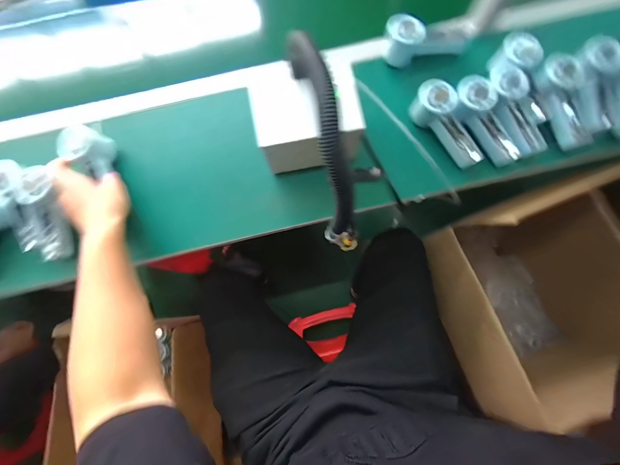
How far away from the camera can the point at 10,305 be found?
108.0 cm

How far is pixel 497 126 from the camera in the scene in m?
0.46

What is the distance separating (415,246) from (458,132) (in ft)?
1.08

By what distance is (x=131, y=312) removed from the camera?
36.3cm

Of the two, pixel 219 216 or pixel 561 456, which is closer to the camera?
pixel 561 456

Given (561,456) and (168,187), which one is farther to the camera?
(168,187)

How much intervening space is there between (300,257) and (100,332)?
106.9cm

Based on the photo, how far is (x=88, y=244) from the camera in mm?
365

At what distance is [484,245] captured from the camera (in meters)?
0.98

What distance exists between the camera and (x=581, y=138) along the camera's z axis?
450 mm

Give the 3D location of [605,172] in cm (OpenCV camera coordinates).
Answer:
(63.2, -12.8, 56.7)

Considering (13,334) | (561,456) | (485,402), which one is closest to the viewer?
(561,456)

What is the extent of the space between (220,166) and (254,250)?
0.80 meters

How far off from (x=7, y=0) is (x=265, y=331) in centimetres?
95.3

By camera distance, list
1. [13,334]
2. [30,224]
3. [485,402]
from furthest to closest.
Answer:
[13,334] → [485,402] → [30,224]

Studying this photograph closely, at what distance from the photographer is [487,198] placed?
0.78 metres

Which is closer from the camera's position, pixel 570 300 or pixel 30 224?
pixel 30 224

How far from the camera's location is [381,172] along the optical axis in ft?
1.55

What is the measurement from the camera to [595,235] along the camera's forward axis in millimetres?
662

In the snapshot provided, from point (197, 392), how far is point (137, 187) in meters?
0.61

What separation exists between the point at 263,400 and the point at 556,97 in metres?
0.82

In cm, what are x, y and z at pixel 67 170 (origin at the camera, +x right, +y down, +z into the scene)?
(-37.4, -9.5, 40.7)

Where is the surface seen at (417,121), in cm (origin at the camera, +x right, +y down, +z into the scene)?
(20.3, -21.1, 50.4)
